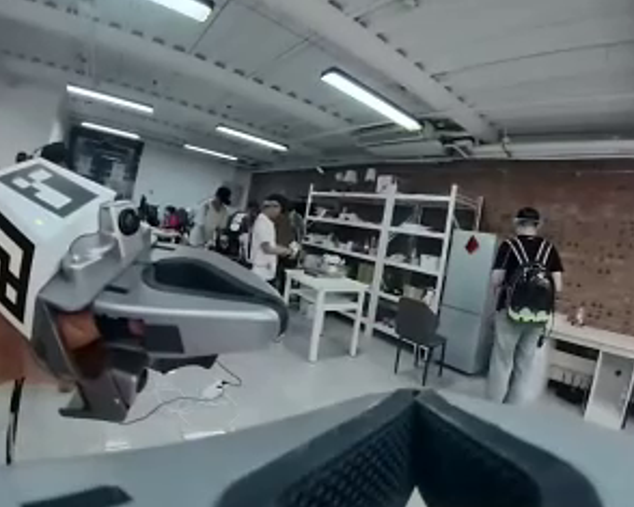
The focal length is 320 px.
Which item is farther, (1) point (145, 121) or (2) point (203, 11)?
(1) point (145, 121)

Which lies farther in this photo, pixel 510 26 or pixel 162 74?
pixel 162 74

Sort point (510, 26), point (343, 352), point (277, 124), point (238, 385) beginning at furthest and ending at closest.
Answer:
point (277, 124) > point (343, 352) > point (238, 385) > point (510, 26)

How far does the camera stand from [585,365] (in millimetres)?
2420

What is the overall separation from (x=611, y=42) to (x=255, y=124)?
5558 mm

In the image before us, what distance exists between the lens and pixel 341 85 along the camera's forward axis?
8.593 feet

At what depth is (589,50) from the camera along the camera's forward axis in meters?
1.51

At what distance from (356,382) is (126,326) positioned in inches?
116.84

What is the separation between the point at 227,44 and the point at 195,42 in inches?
15.44

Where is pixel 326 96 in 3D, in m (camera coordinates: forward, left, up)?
(3.932, -0.051, 1.999)

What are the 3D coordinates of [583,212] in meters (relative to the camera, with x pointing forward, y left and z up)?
(2.607, -2.738, 0.408)

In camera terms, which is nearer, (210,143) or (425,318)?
(425,318)

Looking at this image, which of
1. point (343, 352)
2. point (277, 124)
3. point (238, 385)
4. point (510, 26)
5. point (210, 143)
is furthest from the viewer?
point (210, 143)

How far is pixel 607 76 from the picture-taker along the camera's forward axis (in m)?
1.69

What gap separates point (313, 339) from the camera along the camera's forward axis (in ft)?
10.51

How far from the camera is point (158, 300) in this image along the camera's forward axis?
200 mm

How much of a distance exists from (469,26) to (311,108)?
2.83 metres

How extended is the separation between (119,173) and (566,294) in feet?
24.45

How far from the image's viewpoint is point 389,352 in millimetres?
3709

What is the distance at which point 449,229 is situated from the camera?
3.37 meters

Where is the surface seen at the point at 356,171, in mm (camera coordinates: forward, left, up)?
(5016, -596, 1293)

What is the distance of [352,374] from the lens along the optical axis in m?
3.07

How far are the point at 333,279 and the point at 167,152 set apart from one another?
4730 millimetres
